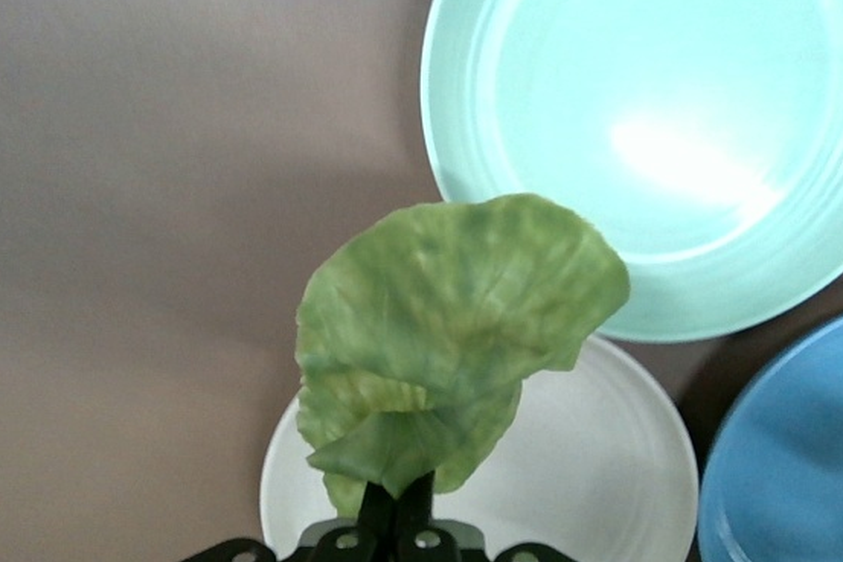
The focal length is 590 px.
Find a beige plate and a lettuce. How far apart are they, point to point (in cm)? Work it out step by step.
Beige plate: at (601, 485), depth ~ 28.2 cm
Lettuce: at (456, 323), depth ~ 14.8 cm
Offset across the image ~ 11.2 cm
Depth offset = 28.2 - 14.8 = 13.4 cm
Total distance = sqrt(offset across the image**2 + depth offset**2) = sqrt(11.2**2 + 13.4**2) = 17.5 cm
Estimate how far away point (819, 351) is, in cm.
26.2
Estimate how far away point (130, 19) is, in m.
0.236
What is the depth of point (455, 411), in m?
0.147
